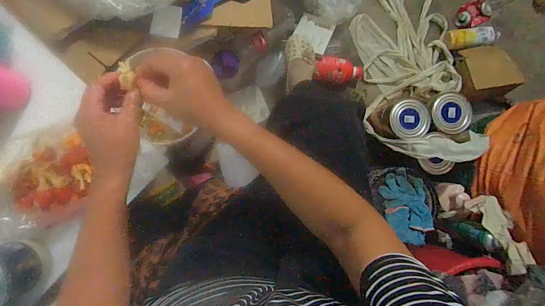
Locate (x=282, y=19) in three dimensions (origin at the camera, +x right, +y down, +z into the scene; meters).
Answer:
(0.035, -0.450, 0.986)

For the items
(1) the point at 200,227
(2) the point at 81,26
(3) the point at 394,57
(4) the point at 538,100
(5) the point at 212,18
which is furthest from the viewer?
(3) the point at 394,57

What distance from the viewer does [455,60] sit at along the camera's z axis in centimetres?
97.2

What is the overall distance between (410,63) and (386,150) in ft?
1.17

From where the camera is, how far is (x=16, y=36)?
0.46 meters

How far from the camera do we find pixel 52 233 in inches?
18.69

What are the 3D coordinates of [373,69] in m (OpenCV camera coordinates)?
(0.351, -0.290, 1.011)

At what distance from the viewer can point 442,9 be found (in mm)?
1022

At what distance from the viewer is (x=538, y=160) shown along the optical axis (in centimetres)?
72.7

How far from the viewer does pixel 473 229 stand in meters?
0.77

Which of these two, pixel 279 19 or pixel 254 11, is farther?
pixel 279 19

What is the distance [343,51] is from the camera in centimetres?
100.5

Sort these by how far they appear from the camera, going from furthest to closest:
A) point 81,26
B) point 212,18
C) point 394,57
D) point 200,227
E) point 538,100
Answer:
point 394,57 → point 538,100 → point 212,18 → point 81,26 → point 200,227

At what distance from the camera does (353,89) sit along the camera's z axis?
3.301 feet

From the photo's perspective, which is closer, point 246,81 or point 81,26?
point 81,26

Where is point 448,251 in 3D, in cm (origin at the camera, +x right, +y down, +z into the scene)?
(48.0, 27.0, 79.9)

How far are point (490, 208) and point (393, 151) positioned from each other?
281 mm

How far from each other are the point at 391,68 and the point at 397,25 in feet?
0.51

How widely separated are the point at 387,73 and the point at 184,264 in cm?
87.7

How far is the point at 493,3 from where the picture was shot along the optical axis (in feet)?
3.54

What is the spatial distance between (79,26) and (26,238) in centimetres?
43.5

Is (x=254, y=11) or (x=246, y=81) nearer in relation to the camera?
(x=254, y=11)

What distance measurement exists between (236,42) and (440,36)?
703 millimetres
